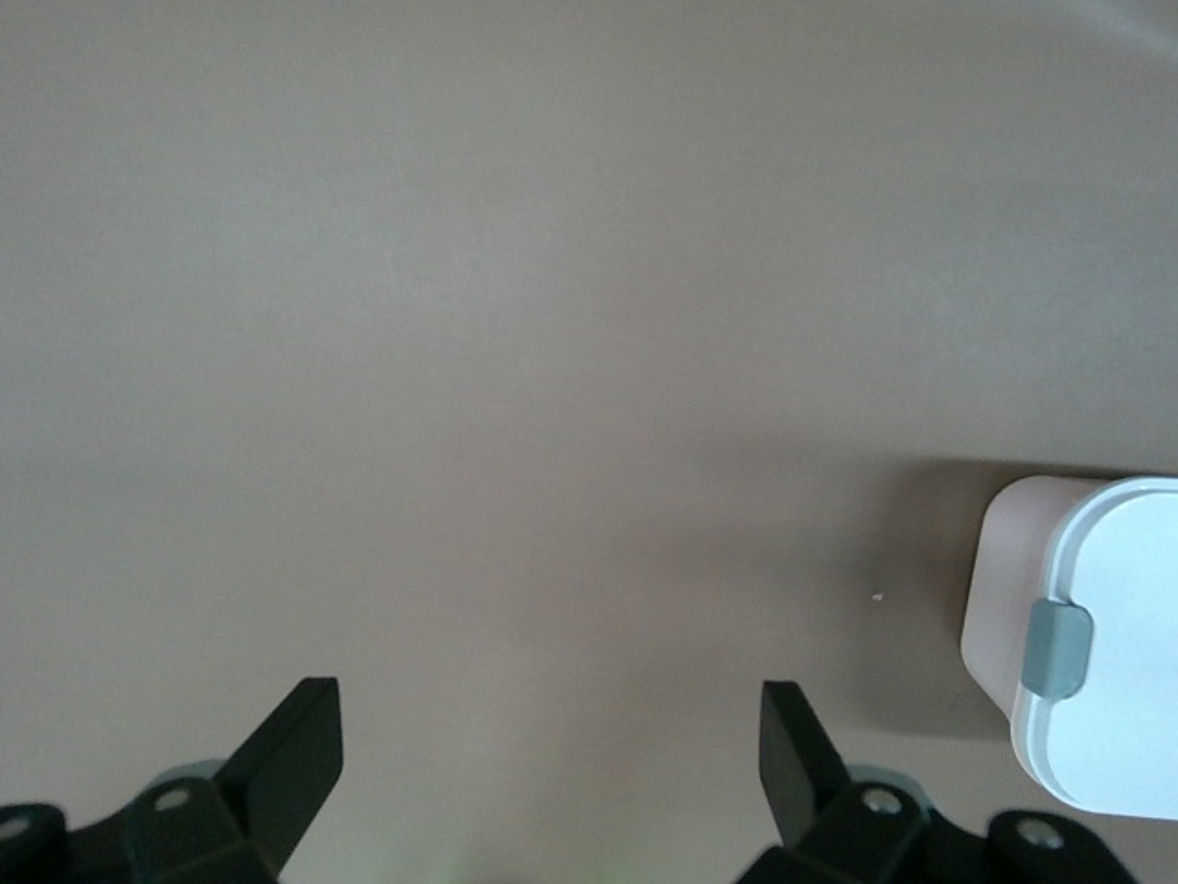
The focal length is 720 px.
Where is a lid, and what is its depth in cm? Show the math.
Position in the image: (1094, 722)
Edge pixels: (1095, 494), (1095, 811)
Apparent size = 811 - 494 = 317 px
True size: about 22.3 cm
Depth = focal length * true size / apparent size = 720 * 22.3 / 317 = 50.6 cm
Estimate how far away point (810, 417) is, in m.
0.608
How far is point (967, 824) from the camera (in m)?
0.663
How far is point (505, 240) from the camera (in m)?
0.587
